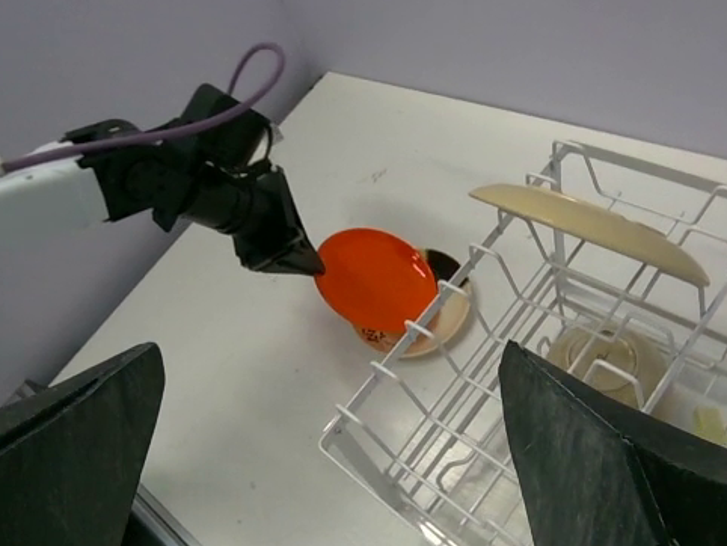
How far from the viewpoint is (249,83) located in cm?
100.9

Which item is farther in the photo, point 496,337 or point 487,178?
point 487,178

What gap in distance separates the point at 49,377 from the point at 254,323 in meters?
0.36

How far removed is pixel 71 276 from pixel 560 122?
28.96 inches

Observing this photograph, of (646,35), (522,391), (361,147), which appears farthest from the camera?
(361,147)

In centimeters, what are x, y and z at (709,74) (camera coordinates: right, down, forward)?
(36.7, -21.0, 63.6)

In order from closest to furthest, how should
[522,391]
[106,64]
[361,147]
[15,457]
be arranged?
[15,457], [522,391], [106,64], [361,147]

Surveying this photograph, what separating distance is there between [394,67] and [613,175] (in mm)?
392

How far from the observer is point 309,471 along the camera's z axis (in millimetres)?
652

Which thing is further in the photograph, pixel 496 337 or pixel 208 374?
pixel 208 374

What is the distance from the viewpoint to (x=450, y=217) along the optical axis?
2.574 feet

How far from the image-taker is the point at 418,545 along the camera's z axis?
1.878ft

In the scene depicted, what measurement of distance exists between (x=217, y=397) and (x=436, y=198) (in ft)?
1.28

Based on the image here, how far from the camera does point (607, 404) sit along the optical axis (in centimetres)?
10.3

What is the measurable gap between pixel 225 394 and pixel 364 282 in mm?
230

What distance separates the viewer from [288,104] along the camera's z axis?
3.571 ft

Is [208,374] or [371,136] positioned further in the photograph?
[371,136]

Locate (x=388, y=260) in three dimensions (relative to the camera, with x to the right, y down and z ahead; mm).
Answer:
(30, -15, 718)

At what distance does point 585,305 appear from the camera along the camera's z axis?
2.100 feet

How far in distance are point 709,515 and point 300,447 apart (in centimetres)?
64.4

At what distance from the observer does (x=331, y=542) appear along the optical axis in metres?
0.60

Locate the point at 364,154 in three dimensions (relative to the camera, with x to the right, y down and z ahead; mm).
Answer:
(1, -180, 910)

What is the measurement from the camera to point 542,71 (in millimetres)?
771
